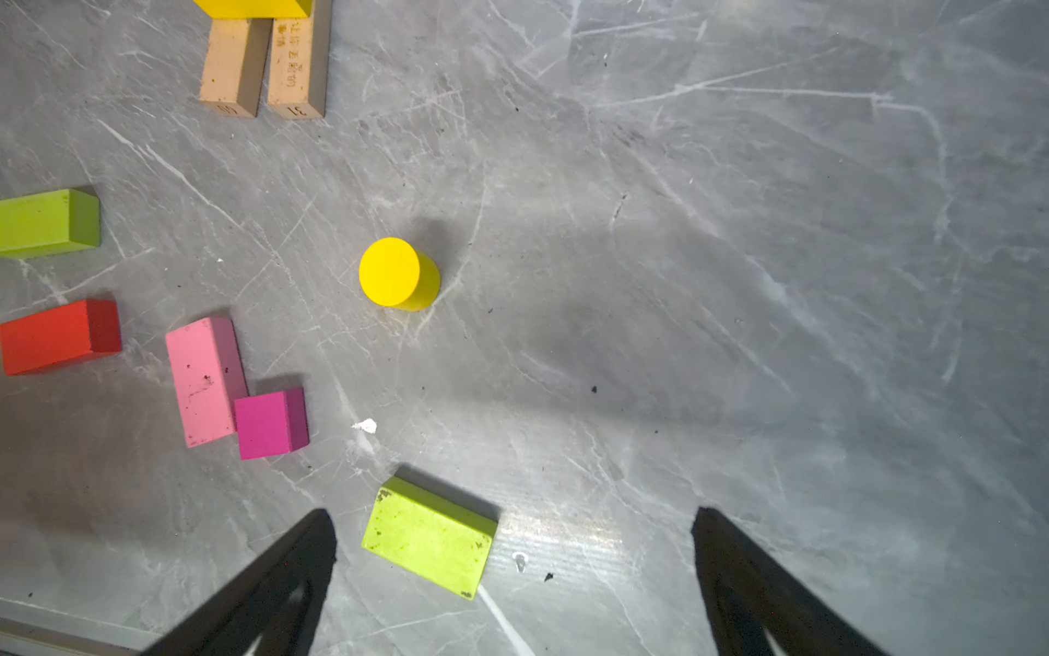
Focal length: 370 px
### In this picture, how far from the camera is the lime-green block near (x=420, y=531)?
6.9 in

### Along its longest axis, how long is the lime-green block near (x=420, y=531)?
2.3 in

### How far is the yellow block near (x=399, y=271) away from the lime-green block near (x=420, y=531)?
4.6 in

